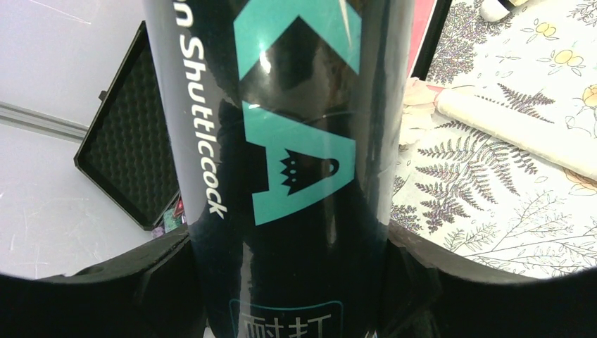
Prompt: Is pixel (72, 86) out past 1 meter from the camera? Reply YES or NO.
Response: NO

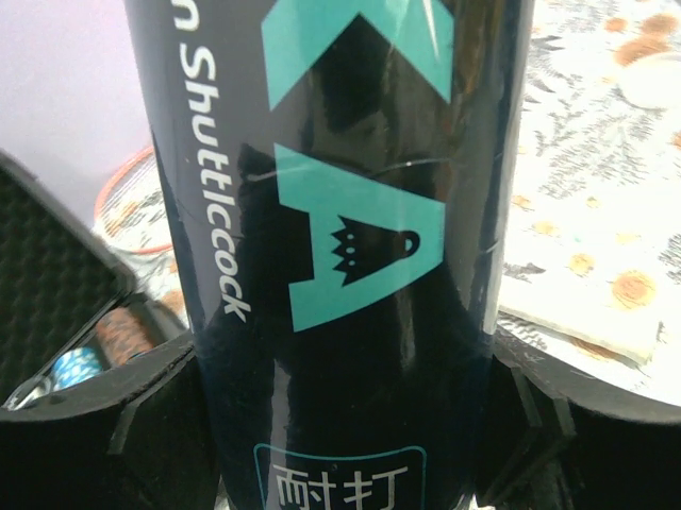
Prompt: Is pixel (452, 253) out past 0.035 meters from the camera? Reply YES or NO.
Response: YES

